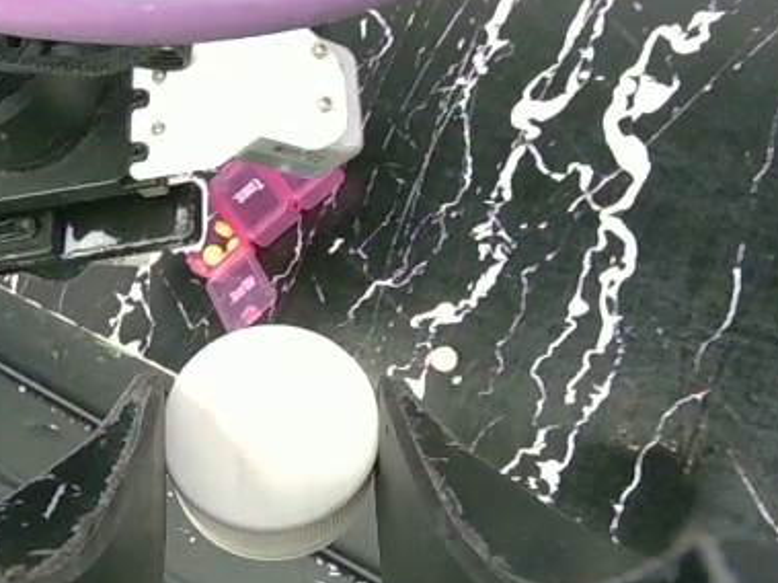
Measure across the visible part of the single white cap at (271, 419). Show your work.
Actual span ≈ 4.0 cm
Opposite edges: (271, 325), (271, 559)
Apparent span = 559 - 325 = 234 px
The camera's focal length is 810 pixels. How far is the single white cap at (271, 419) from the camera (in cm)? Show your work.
Depth = focal length * actual span / apparent span = 810 * 4.0 / 234 = 13.8 cm
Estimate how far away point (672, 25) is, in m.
0.349
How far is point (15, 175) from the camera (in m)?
0.272
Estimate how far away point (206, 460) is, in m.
0.134
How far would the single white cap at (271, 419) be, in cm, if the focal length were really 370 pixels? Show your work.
Depth = focal length * actual span / apparent span = 370 * 4.0 / 234 = 6.3 cm
